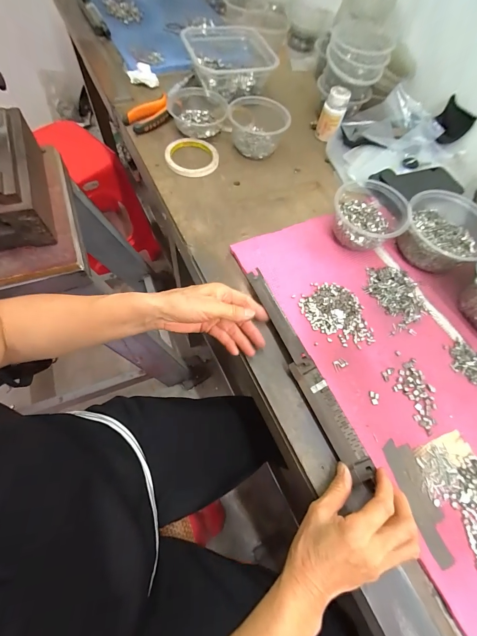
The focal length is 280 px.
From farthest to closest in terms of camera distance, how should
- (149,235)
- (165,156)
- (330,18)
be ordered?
(149,235) → (330,18) → (165,156)

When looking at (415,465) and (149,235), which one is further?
(149,235)

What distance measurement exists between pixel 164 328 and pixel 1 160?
1.153 feet

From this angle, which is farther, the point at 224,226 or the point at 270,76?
the point at 270,76

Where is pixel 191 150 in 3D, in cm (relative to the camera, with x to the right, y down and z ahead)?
(-9.0, -31.8, 53.4)

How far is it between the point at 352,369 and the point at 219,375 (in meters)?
0.72

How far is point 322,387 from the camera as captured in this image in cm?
34.7

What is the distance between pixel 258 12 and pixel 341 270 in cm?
75.6

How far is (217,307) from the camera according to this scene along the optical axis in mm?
332

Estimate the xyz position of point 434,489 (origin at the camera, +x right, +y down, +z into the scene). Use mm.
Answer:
(223, 195, 321)

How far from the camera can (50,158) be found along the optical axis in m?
0.56

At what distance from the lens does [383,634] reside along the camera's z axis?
0.27m

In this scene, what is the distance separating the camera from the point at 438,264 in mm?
430

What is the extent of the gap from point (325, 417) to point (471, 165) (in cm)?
65.3

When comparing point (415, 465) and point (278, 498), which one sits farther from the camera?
point (278, 498)

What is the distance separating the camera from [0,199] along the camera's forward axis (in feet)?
1.27

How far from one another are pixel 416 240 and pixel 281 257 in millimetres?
204

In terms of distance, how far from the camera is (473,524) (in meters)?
0.31

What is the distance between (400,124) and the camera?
2.010 feet

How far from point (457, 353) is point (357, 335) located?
144 millimetres

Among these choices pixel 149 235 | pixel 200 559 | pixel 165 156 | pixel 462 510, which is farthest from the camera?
pixel 149 235

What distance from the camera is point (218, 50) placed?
25.16 inches

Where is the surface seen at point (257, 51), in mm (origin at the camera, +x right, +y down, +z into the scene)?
(42, -599, 632)
